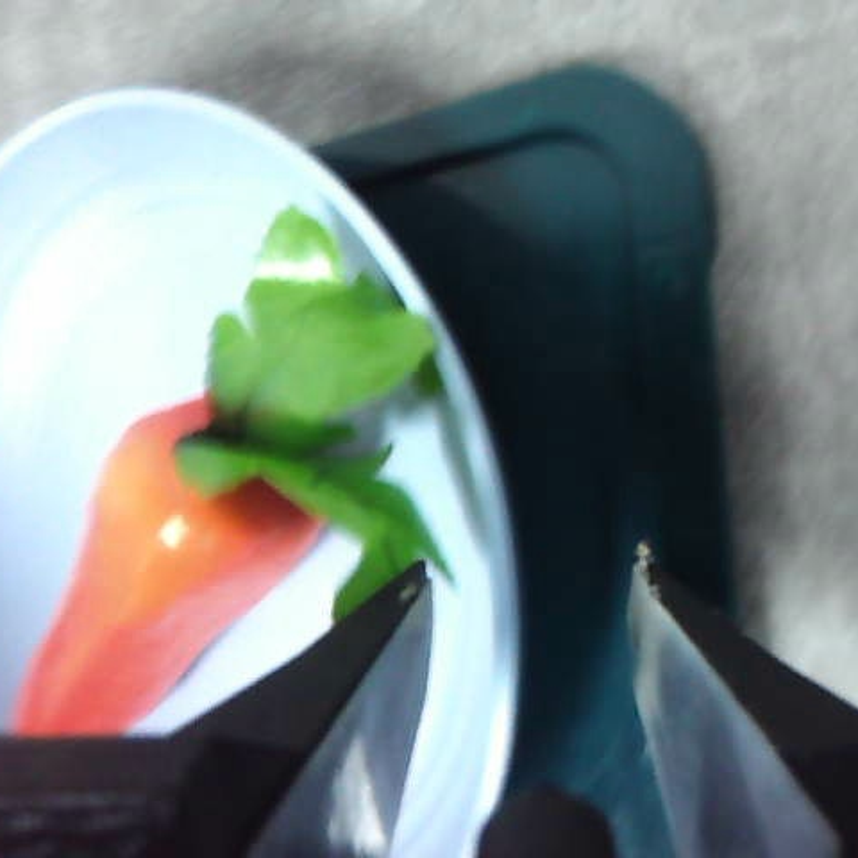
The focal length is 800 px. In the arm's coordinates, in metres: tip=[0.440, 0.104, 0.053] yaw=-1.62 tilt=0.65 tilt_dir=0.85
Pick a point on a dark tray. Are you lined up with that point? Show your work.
Dark tray: pixel (544, 201)
Spot straight below the gripper: (620, 590)
Offset right in the picture ~ -0.014 m
Offset up in the picture ~ 0.072 m
Picture right, in the arm's axes = (cos(yaw), sin(yaw)) = (cos(-1.62), sin(-1.62)) = (-0.049, -0.999)
Picture up, in the arm's axes = (-sin(yaw), cos(yaw)) = (0.999, -0.049)
Move = offset right * picture right + offset up * picture up = -0.014 * (-0.049, -0.999) + 0.072 * (0.999, -0.049) = (0.073, 0.010) m
Target = tip + move = (0.440, 0.104) + (0.073, 0.010) = (0.513, 0.114) m
Length of the move = sqrt(0.073**2 + 0.010**2) = 0.074 m
Lined up (within 0.02 m)? 0.074 >= 0.02, so no
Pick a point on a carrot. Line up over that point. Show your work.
Carrot: pixel (174, 562)
Spot straight below the gripper: (620, 590)
Offset right in the picture ~ -0.073 m
Offset up in the picture ~ 0.003 m
Picture right, in the arm's axes = (cos(yaw), sin(yaw)) = (cos(-1.62), sin(-1.62)) = (-0.049, -0.999)
Picture up, in the arm's axes = (-sin(yaw), cos(yaw)) = (0.999, -0.049)
Move = offset right * picture right + offset up * picture up = -0.073 * (-0.049, -0.999) + 0.003 * (0.999, -0.049) = (0.007, 0.073) m
Target = tip + move = (0.440, 0.104) + (0.007, 0.073) = (0.447, 0.177) m
Length of the move = sqrt(0.007**2 + 0.073**2) = 0.073 m
Lined up before moving (within 0.02 m)? 0.073 >= 0.02, so no
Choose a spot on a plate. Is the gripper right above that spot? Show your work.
Plate: pixel (108, 233)
Spot straight below the gripper: (620, 590)
Offset right in the picture ~ -0.124 m
Offset up in the picture ~ 0.075 m
Picture right, in the arm's axes = (cos(yaw), sin(yaw)) = (cos(-1.62), sin(-1.62)) = (-0.049, -0.999)
Picture up, in the arm's axes = (-sin(yaw), cos(yaw)) = (0.999, -0.049)
Move = offset right * picture right + offset up * picture up = -0.124 * (-0.049, -0.999) + 0.075 * (0.999, -0.049) = (0.081, 0.120) m
Target = tip + move = (0.440, 0.104) + (0.081, 0.120) = (0.521, 0.224) m
Length of the move = sqrt(0.081**2 + 0.120**2) = 0.145 m
Lined up (within 0.02 m)? 0.145 >= 0.02, so no
